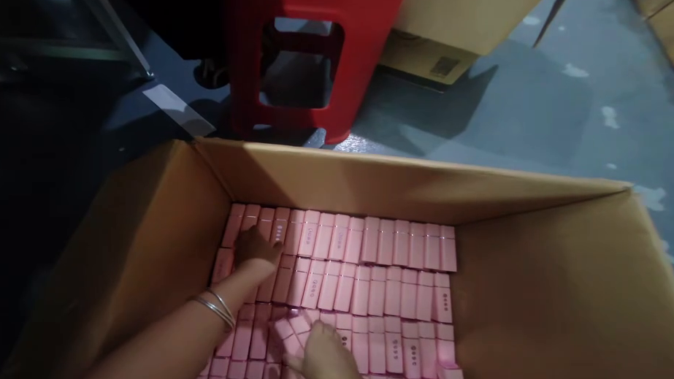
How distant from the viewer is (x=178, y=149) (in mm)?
209

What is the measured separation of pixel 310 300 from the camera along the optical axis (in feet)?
1.323

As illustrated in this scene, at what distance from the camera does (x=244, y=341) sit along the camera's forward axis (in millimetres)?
334

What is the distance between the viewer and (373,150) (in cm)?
81.1

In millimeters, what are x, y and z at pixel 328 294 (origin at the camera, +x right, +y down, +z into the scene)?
(-14, 271, 419)

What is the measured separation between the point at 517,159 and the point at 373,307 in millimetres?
842

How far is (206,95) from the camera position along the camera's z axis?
77.0 cm

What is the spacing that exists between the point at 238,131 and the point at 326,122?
273 millimetres

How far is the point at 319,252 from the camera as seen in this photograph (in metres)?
0.429

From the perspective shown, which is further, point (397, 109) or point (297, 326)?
point (397, 109)

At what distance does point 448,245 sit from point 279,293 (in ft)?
1.175

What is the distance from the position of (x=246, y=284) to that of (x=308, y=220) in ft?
0.729

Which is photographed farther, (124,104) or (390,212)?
(124,104)

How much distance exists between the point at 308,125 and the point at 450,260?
66.4 cm

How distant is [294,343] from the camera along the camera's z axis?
0.332m

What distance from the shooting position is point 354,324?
15.89 inches

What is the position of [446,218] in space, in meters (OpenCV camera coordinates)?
(0.190, 0.072, 0.463)

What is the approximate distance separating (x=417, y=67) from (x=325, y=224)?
32.22 inches

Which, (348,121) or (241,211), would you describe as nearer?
(241,211)

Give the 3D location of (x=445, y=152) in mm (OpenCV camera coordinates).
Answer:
(340, -152, 885)

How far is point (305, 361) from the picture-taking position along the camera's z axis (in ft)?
0.925
